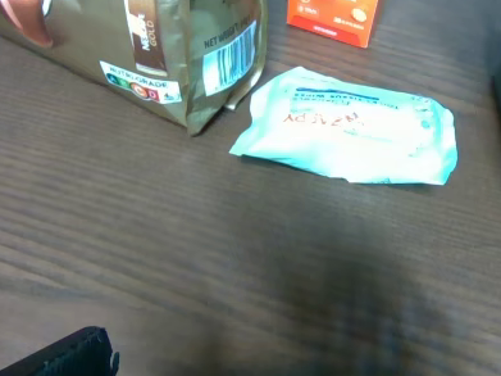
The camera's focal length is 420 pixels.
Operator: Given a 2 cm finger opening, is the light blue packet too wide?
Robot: Yes.
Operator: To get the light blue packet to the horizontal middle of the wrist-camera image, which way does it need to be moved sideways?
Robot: Left.
